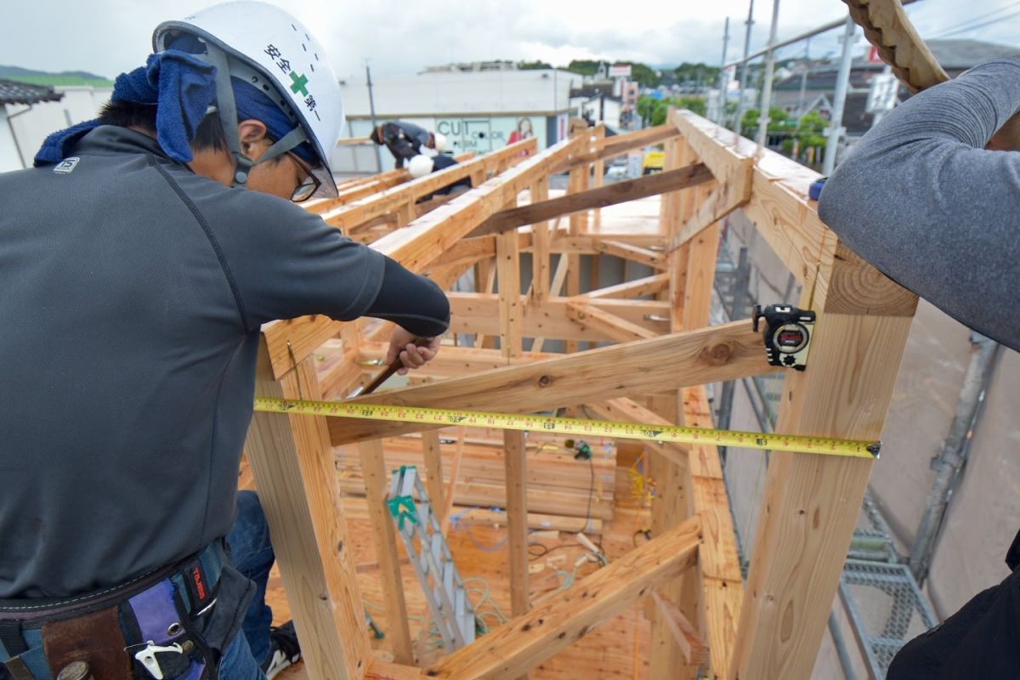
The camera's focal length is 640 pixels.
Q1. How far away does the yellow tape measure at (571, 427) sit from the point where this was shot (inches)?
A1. around 37.4 inches

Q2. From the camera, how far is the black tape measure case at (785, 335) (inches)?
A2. around 30.8 inches

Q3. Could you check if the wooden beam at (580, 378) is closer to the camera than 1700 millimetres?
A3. yes

